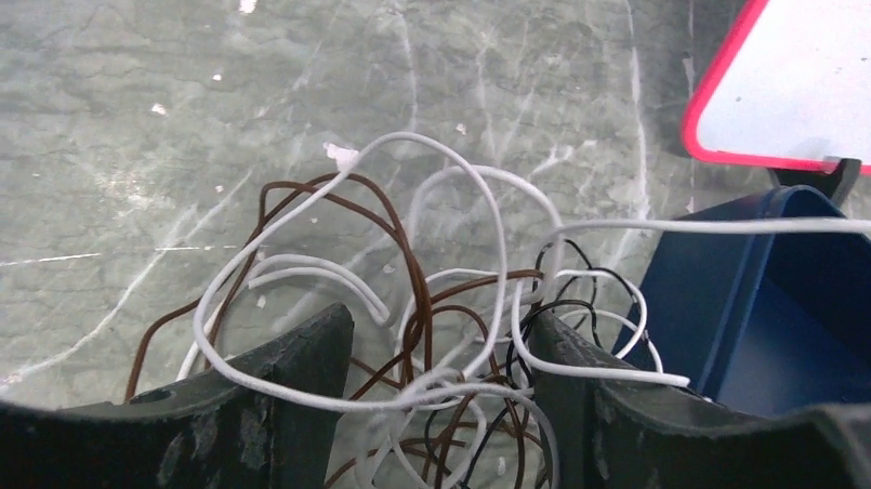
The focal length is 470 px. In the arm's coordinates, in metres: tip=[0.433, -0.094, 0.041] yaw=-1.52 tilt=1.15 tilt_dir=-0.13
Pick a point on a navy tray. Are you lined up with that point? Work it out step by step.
Navy tray: pixel (781, 322)
Going straight down, the gripper lands at: (410, 323)
Gap right in the picture: about 0.208 m
Gap up in the picture: about 0.009 m
Picture right, in the arm's axes = (cos(yaw), sin(yaw)) = (cos(-1.52), sin(-1.52)) = (0.051, -0.999)
Picture up, in the arm's axes = (-sin(yaw), cos(yaw)) = (0.999, 0.051)
Move = gap right * picture right + gap up * picture up = 0.208 * (0.051, -0.999) + 0.009 * (0.999, 0.051) = (0.020, -0.207) m
Goal = tip + move = (0.433, -0.094) + (0.020, -0.207) = (0.453, -0.301) m
Distance to move = sqrt(0.020^2 + (-0.207)^2) = 0.208 m
Lined up (within 0.02 m)? 0.208 >= 0.02, so no
